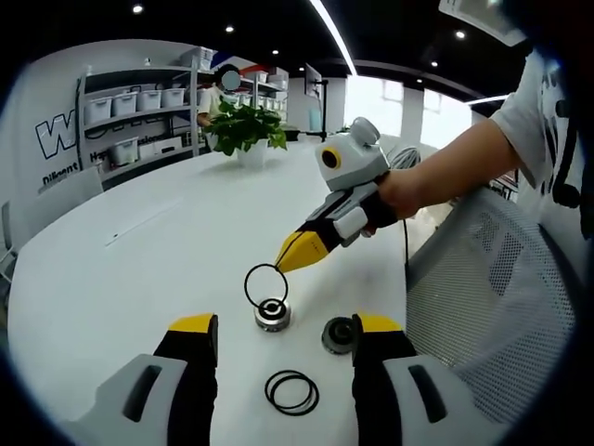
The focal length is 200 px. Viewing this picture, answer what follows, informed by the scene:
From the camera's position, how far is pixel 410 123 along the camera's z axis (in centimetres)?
407.0

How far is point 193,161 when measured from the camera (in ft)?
3.381

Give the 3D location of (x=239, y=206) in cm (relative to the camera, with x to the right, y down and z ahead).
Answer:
(-13.2, -4.8, 47.8)

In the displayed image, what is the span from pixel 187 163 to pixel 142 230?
2.475 ft

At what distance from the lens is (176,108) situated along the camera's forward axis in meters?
1.691

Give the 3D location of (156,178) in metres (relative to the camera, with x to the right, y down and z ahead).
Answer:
(-0.644, -0.223, 0.747)

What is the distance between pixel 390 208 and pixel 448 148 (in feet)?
0.469

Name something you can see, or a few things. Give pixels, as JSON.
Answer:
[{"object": "ring", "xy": [265, 283]}]

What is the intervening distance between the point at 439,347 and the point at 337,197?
0.239m

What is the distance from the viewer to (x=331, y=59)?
139.35 inches

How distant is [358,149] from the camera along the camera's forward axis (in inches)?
7.79

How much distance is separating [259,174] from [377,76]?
18.006 ft

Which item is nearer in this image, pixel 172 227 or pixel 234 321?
pixel 234 321

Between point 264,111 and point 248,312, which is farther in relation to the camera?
point 264,111

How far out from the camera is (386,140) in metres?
4.564

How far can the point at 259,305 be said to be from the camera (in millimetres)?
209

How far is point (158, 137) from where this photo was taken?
2.140 meters
